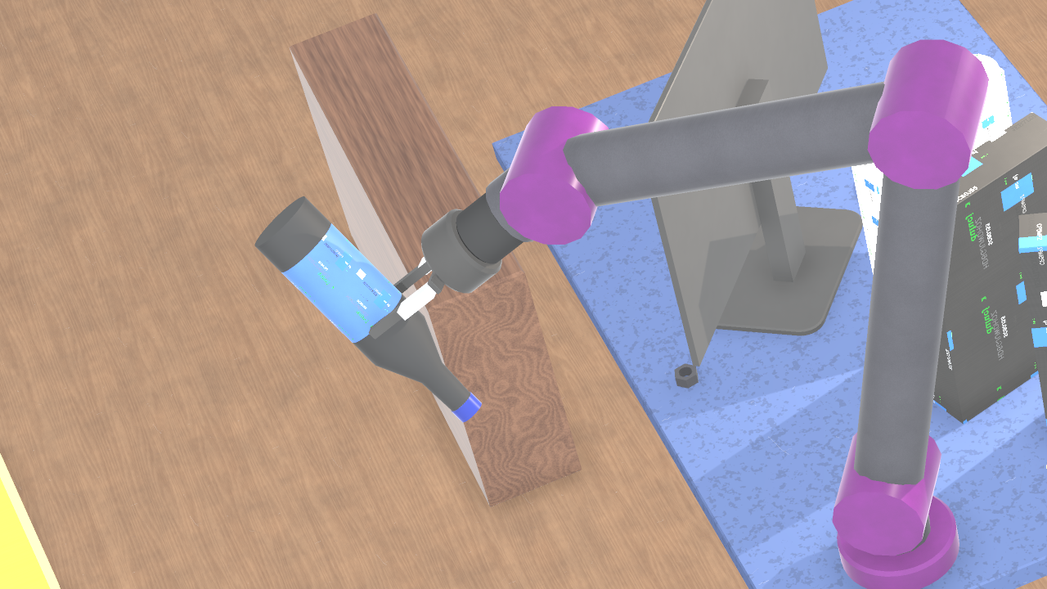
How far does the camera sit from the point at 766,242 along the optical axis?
4.030 meters

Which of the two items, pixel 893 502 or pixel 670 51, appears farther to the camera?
pixel 670 51

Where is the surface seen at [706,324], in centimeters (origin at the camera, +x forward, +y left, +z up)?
(386.5, -21.0, -3.4)

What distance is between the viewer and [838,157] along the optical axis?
3300mm

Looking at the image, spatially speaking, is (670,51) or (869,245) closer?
(869,245)

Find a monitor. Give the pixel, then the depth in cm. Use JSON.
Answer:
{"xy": [754, 227], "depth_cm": 399.6}

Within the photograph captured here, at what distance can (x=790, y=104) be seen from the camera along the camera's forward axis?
3332 mm

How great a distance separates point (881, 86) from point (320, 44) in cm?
208.0

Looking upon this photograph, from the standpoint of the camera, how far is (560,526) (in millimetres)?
4911

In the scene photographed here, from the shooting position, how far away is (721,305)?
3.907 m

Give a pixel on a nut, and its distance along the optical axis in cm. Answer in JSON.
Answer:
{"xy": [686, 379], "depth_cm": 396.9}

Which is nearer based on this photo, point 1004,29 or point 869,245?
point 869,245

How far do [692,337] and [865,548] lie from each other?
0.343m

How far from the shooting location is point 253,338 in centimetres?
537.5

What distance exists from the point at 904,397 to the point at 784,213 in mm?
565

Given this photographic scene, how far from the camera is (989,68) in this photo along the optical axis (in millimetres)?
3799

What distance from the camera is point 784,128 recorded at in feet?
10.893

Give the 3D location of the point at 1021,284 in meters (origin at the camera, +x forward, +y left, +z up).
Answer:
(3.776, -0.558, 0.011)

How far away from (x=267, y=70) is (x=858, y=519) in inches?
98.99
